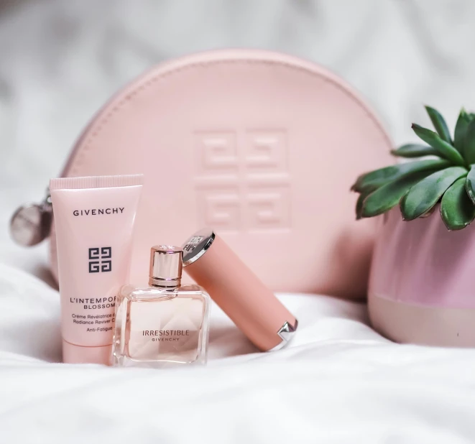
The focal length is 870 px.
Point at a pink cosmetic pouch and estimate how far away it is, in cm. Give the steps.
Location: (246, 164)
Opposite edges: (99, 113), (372, 222)
Apparent span = sqrt((372 - 99)^2 + (222 - 113)^2) = 294 px
Actual span ≈ 16.7 cm
Distance from the camera = focal length * actual span / apparent span = 870 * 16.7 / 294 = 49.4 cm
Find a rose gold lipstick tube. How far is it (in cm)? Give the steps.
Location: (238, 291)
Opposite edges: (189, 239), (285, 343)
Apparent span = sqrt((285 - 189)^2 + (343 - 239)^2) = 142 px
Actual span ≈ 6.9 cm
Distance from the camera = focal length * actual span / apparent span = 870 * 6.9 / 142 = 42.3 cm
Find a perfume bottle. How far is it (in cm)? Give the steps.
Location: (162, 317)
Opposite edges: (150, 366), (177, 246)
Apparent span = sqrt((177 - 150)^2 + (366 - 246)^2) = 123 px
Actual span ≈ 5.8 cm
Distance from the camera = focal length * actual span / apparent span = 870 * 5.8 / 123 = 41.0 cm
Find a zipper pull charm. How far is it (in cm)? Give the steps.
Location: (31, 223)
Opposite edges: (16, 242), (50, 196)
Apparent span = sqrt((50 - 16)^2 + (242 - 196)^2) = 57 px
Actual span ≈ 3.2 cm
Distance from the camera = focal length * actual span / apparent span = 870 * 3.2 / 57 = 48.8 cm
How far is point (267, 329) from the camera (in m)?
0.427
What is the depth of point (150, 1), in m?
0.638
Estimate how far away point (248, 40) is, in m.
0.646
